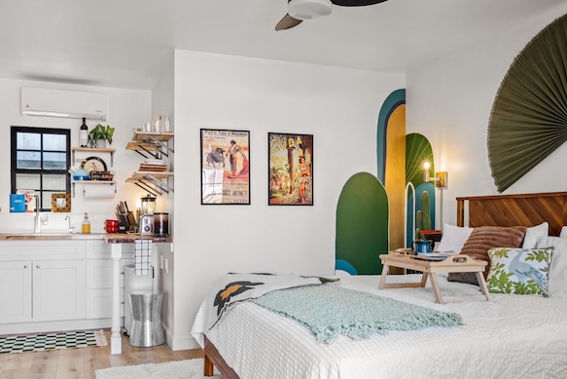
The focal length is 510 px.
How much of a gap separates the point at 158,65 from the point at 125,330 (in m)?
2.62

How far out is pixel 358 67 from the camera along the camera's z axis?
5107 millimetres

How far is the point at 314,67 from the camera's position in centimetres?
500

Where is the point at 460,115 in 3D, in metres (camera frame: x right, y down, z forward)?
(1.56, -0.65, 4.56)

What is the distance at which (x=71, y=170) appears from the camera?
5642mm

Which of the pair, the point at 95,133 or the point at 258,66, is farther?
the point at 95,133

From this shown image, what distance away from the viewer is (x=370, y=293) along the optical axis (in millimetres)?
2950

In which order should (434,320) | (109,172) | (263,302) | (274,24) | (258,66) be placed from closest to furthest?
(434,320) → (263,302) → (274,24) → (258,66) → (109,172)

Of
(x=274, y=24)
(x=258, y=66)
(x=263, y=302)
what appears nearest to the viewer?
(x=263, y=302)

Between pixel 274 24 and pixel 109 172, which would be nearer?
pixel 274 24

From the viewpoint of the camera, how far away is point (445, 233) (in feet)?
13.4

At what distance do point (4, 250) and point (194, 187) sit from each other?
2.09 metres

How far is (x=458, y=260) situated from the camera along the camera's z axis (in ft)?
9.56

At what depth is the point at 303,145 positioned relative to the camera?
194 inches

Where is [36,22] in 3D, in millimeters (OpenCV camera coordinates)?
(-1845, -1242, 3828)

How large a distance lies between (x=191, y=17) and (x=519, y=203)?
2790 millimetres

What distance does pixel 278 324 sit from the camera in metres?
2.35

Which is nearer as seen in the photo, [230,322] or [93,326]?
[230,322]

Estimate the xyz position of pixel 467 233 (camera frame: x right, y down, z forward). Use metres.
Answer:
(1.37, 0.33, 3.86)

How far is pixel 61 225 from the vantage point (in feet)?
18.7

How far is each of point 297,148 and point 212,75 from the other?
3.40 ft

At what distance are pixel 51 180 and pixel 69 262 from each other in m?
1.11

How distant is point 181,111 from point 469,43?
8.33 feet
